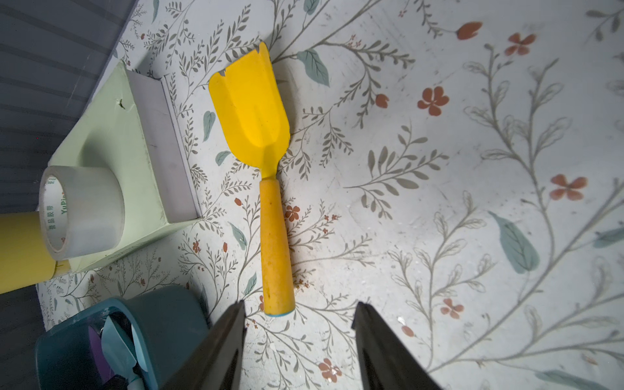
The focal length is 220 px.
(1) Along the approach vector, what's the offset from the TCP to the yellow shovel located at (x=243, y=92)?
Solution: Roughly 0.146 meters ahead of the tips.
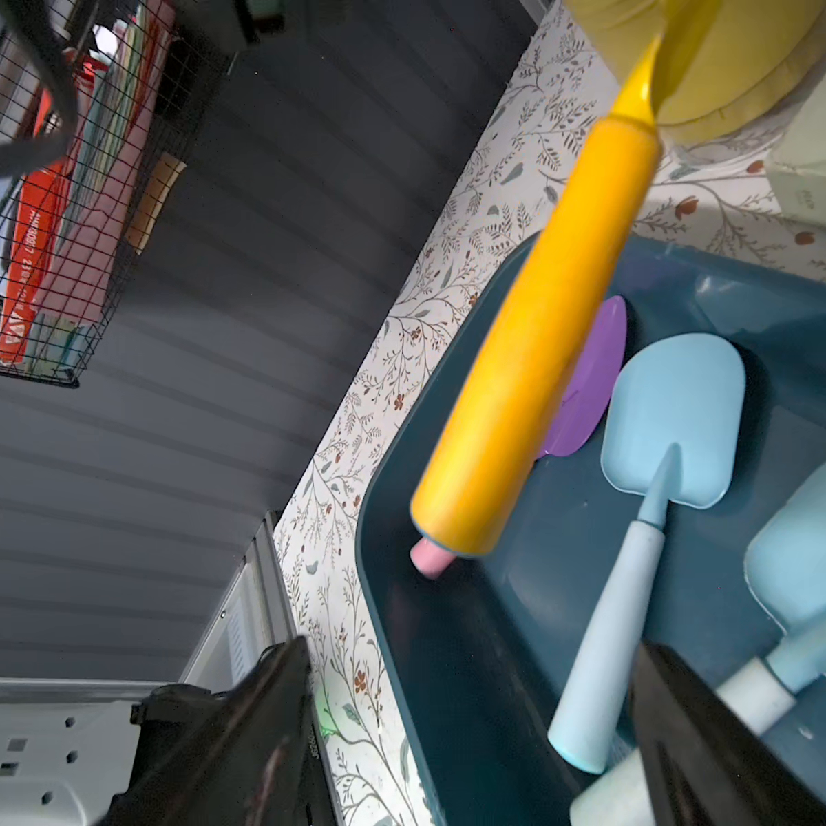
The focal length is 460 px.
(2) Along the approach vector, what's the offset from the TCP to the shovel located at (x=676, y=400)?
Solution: Roughly 0.158 meters ahead of the tips.
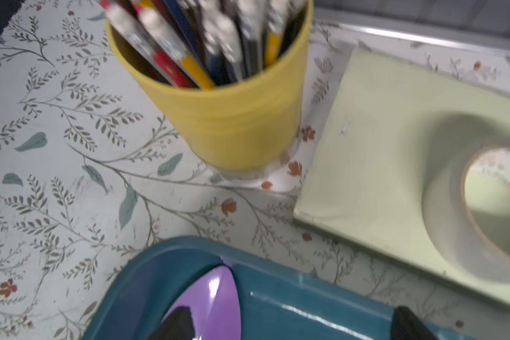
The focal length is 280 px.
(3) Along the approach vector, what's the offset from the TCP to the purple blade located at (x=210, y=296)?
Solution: Roughly 0.097 meters ahead of the tips.
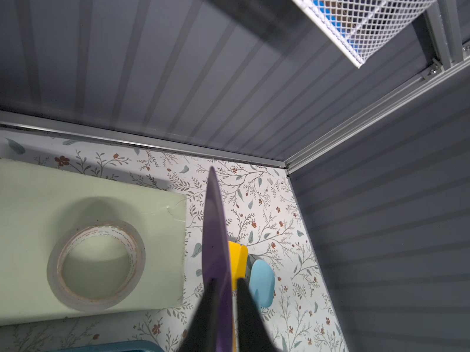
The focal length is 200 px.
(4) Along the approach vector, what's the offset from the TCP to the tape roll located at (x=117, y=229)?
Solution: Roughly 0.139 meters ahead of the tips.
